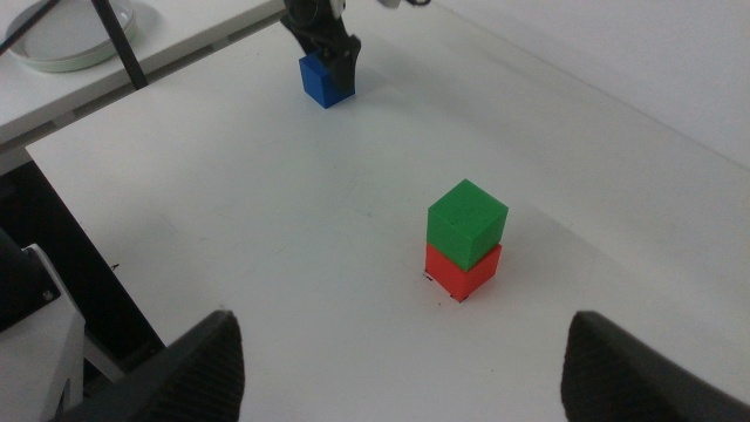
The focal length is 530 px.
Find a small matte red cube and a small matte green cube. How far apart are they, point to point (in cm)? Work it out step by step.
Small matte red cube: pixel (459, 281), depth ≈ 49.3 cm
Small matte green cube: pixel (466, 216), depth ≈ 44.6 cm
Difference in the image plane ≈ 6.2 cm
Depth difference = 49.3 − 44.6 = 4.7 cm
Straight-line distance = √(difference in the image plane² + depth difference²) = √(6.2² + 4.7²) = 7.8 cm
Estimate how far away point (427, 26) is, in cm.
79.8
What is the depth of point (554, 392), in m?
0.463
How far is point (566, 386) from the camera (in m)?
0.118
